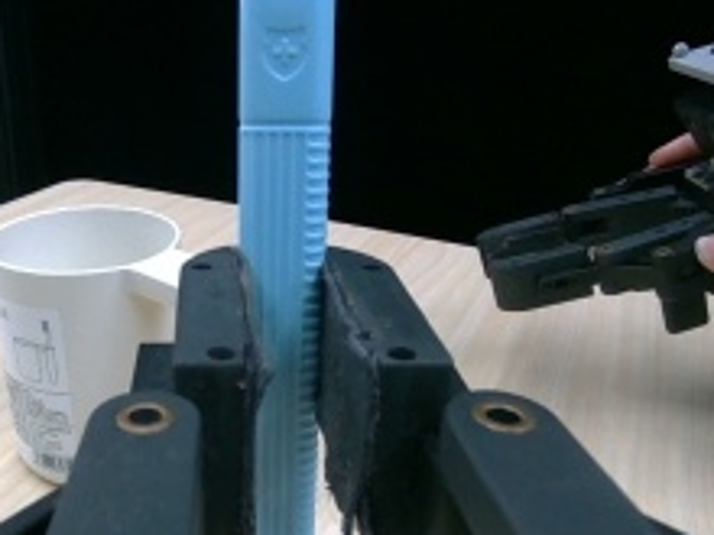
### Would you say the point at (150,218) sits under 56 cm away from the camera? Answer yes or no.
Yes.

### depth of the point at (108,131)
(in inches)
Estimated at 46.7 in.

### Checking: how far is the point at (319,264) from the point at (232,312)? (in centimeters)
I get 1.6 cm.

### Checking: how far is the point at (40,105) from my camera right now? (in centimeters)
That's 122.2 cm.

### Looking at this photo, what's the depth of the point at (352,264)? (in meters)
Somewhere near 0.092 m.

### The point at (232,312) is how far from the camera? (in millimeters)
Close to 76 mm.

